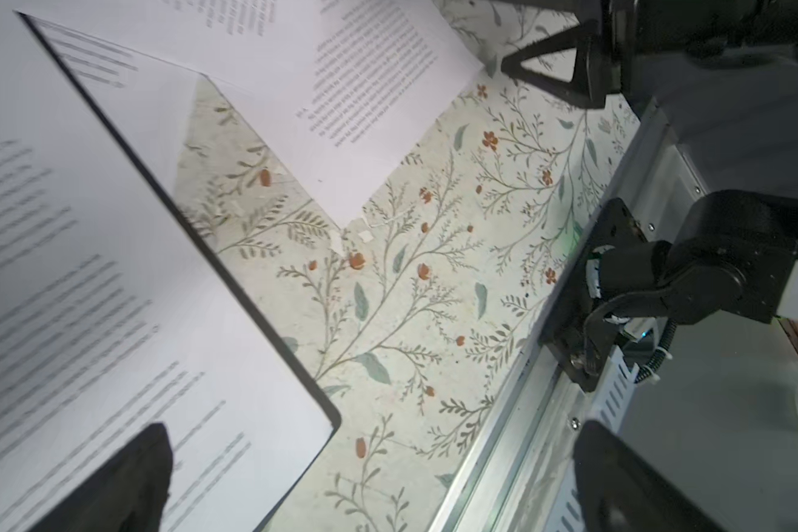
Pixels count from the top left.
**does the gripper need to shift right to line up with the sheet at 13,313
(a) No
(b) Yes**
(a)

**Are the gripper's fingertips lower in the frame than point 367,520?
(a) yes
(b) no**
(b)

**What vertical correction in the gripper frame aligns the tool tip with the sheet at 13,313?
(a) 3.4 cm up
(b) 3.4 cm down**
(b)

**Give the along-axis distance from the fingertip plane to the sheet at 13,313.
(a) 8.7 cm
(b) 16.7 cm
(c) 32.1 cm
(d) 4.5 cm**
(a)

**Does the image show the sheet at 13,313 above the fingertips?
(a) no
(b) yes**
(b)

